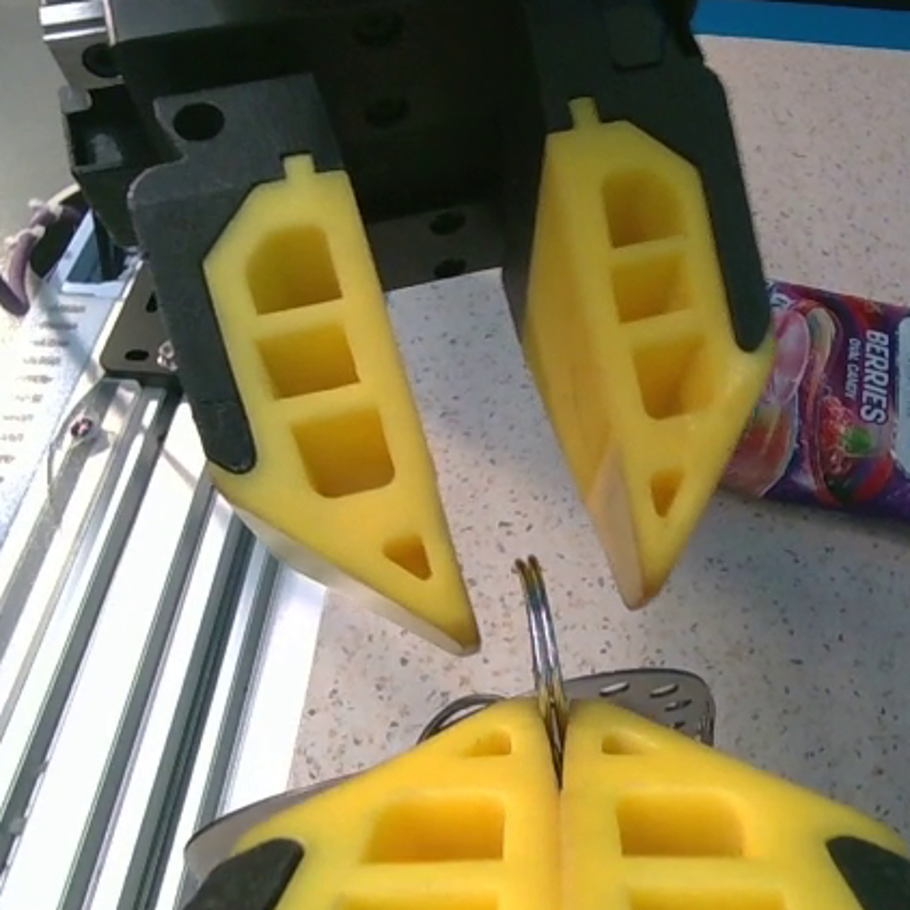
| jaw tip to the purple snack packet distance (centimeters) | 30.2 |
